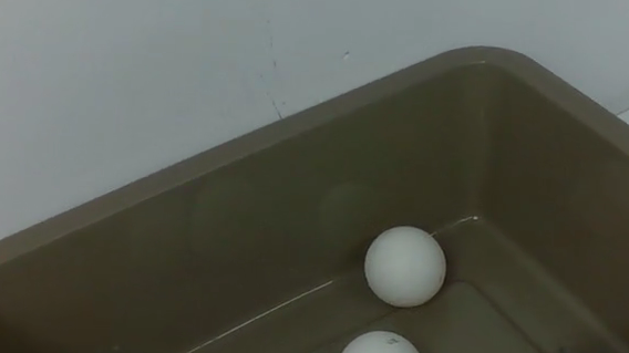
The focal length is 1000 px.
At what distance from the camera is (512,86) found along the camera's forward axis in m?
0.494

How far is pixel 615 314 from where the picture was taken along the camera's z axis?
473 mm

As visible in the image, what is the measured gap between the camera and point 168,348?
0.484m

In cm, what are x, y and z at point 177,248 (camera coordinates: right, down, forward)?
(-6.3, 3.3, 45.8)

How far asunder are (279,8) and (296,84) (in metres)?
0.045

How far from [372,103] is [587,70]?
16.7 cm

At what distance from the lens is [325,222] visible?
1.627ft

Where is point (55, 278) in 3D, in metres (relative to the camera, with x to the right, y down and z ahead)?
(-0.112, 0.044, 0.433)

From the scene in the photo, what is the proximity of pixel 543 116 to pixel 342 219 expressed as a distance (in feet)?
0.362

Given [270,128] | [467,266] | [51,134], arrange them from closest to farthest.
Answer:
[51,134]
[270,128]
[467,266]

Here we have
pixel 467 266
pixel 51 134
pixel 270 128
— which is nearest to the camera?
pixel 51 134

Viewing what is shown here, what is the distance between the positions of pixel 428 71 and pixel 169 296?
166 millimetres

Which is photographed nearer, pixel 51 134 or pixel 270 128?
pixel 51 134

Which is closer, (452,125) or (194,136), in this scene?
(194,136)

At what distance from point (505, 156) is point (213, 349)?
178mm

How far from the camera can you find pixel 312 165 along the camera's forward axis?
0.475 meters

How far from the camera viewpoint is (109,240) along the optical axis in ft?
1.436

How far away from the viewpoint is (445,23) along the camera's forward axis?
0.502 metres

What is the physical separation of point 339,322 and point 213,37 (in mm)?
157

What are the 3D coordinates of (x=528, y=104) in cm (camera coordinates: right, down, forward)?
(10.5, -3.5, 48.9)

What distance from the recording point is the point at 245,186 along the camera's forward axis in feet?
1.514

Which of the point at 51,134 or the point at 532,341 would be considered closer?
the point at 51,134

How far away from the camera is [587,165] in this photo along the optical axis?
46.4 cm
